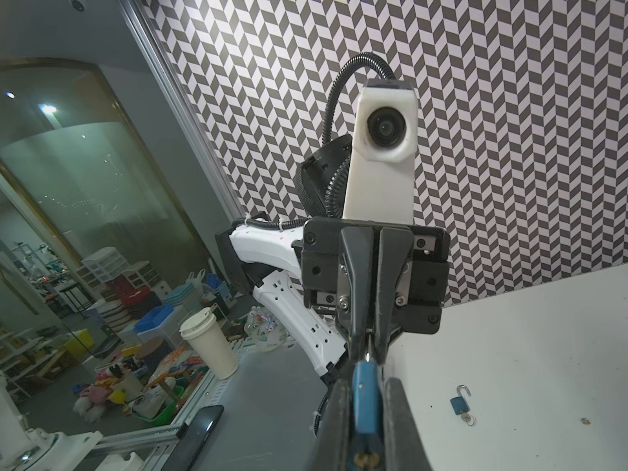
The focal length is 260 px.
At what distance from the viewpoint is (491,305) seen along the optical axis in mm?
581

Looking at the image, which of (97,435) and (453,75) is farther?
(97,435)

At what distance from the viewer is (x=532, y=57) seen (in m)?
0.476

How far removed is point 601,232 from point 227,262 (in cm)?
85.9

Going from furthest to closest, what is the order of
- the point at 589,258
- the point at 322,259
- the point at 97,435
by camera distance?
the point at 97,435
the point at 589,258
the point at 322,259

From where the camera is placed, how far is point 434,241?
165 mm

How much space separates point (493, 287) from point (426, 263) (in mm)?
661

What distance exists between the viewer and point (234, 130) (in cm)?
68.6

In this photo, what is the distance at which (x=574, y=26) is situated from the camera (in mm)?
442

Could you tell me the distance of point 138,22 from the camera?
0.639 metres

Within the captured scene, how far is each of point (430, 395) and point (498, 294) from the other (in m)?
0.380

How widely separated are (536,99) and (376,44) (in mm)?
353

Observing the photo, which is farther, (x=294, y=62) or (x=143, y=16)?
(x=143, y=16)

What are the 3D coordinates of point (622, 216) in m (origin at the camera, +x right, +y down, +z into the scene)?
(0.741, -0.048, 0.512)

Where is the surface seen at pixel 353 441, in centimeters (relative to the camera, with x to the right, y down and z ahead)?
(0.9, 4.7, 6.1)

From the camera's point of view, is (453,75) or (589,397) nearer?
(589,397)

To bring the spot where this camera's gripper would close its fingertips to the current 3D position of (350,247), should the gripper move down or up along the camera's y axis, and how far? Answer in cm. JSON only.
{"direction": "up", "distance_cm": 4.9}

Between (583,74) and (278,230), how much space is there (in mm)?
668

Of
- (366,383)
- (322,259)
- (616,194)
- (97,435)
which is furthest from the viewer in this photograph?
(97,435)

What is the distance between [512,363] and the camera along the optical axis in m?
0.438

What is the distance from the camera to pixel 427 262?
166 millimetres

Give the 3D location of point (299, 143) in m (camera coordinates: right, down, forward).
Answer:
(-0.025, -0.203, 0.656)

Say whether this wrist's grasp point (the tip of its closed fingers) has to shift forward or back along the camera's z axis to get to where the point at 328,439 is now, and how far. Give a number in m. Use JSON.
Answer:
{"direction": "back", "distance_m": 0.029}

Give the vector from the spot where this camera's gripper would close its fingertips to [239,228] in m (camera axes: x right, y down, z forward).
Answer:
(-0.130, -0.063, 0.361)

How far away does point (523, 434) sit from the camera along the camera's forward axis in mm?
339

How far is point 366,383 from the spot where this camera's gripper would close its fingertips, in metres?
0.010

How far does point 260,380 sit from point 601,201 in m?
0.951
